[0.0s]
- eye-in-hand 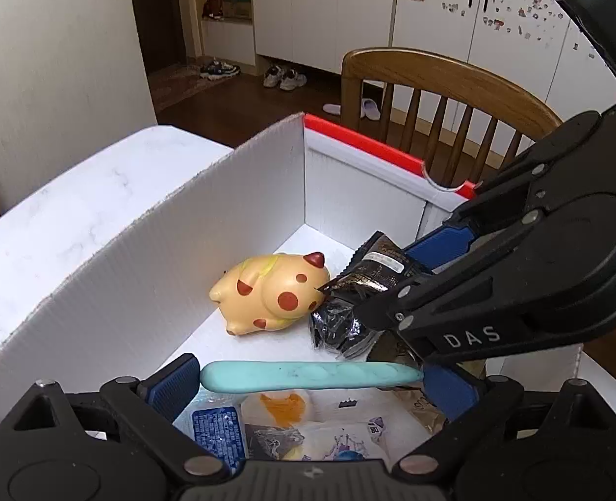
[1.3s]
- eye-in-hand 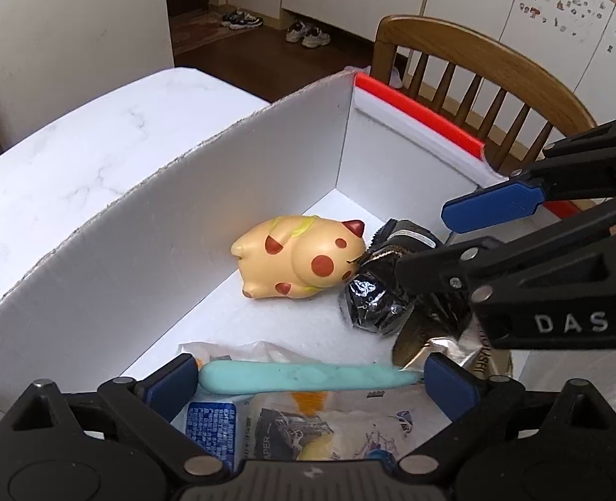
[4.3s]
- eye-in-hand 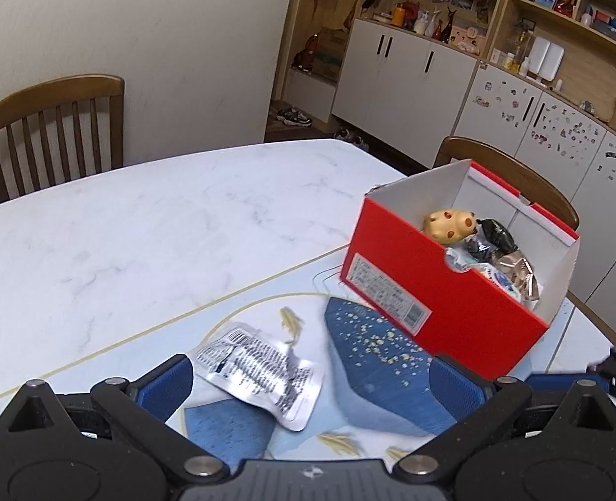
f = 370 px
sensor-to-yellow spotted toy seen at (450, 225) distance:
470 millimetres
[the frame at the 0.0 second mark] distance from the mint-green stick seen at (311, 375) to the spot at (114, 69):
1134 millimetres
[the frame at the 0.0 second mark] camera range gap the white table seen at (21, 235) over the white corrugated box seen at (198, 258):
96 millimetres
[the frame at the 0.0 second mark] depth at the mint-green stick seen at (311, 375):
137 millimetres
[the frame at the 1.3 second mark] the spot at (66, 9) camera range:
641 millimetres
